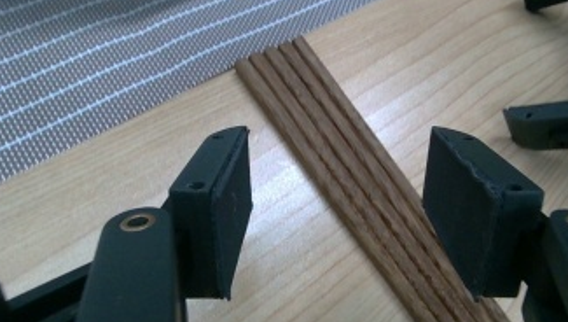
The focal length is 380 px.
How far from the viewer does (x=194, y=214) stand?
0.259 ft

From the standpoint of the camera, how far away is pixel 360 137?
0.535 ft

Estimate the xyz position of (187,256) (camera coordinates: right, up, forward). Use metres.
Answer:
(-0.020, -0.020, 0.082)

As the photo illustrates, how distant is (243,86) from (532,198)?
0.422ft

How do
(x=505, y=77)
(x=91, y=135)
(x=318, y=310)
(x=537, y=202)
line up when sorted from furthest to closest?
(x=505, y=77)
(x=91, y=135)
(x=318, y=310)
(x=537, y=202)

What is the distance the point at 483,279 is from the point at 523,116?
0.106m

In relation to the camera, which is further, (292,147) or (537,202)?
(292,147)

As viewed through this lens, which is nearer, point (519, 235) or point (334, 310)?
point (519, 235)

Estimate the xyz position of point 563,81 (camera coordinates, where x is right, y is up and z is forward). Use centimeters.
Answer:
(15.1, 4.3, 19.2)

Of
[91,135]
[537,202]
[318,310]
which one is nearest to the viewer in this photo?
[537,202]

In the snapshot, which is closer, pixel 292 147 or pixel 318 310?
pixel 318 310

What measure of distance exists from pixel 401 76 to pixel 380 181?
60mm

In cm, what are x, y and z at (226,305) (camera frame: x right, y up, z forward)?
(-2.0, -5.1, 13.5)

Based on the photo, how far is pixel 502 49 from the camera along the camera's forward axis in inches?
7.76

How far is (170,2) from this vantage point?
188 mm

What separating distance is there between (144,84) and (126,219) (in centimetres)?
10.5

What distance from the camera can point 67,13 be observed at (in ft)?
0.591

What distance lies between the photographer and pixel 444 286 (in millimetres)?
140

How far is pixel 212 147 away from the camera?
9.7 centimetres

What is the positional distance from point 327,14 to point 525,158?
12.0cm

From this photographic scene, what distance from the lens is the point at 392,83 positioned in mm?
181

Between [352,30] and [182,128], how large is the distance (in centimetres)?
9.8

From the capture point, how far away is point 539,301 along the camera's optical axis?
2.74 inches
